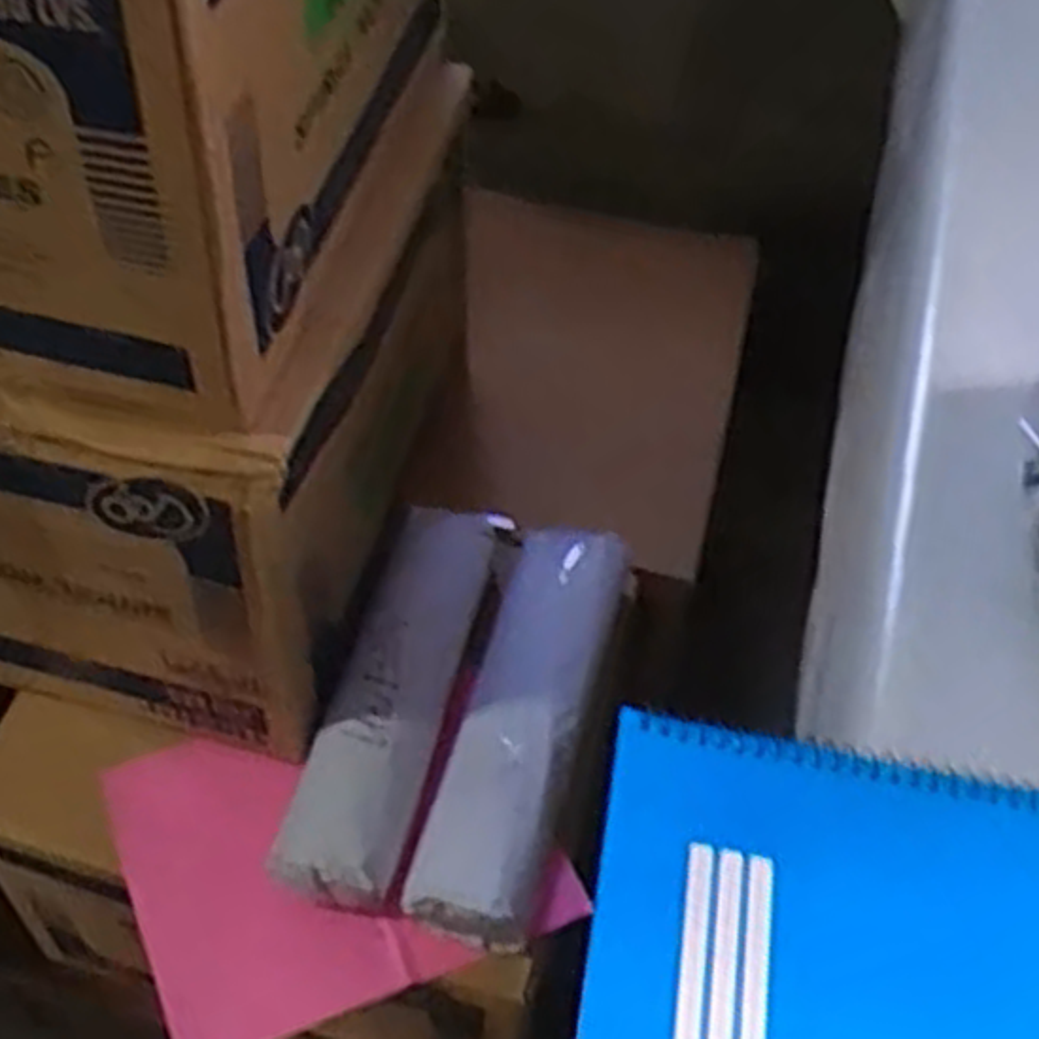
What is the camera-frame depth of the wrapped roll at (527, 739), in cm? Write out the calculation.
Opposite edges: (583, 531), (461, 937)
Physical span parallel to the image plane ≈ 28.3 cm
Span in the image = sqrt((583 - 461)^2 + (937 - 531)^2) = 424 px
Focal length ≈ 1350 px
Depth = focal length * physical span / span in the image = 1350 * 28.3 / 424 = 90.1 cm
